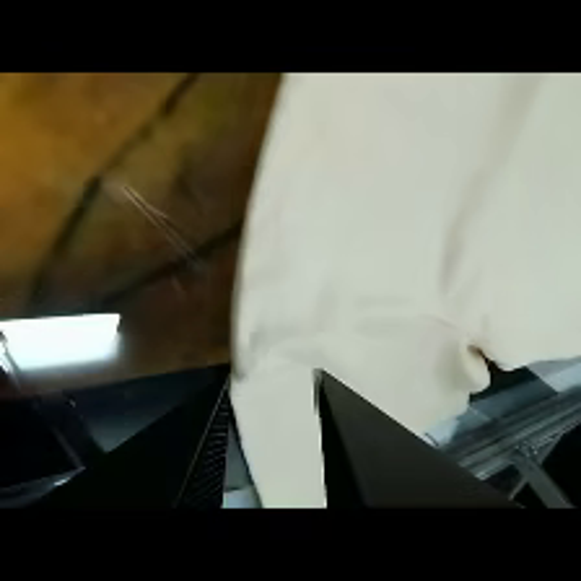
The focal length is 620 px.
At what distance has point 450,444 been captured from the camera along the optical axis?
0.569 m

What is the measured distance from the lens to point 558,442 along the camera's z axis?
0.745 m

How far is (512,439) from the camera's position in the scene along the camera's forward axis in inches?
25.59

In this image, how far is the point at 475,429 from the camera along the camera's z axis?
0.587m

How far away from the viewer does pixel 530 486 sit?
2.014ft
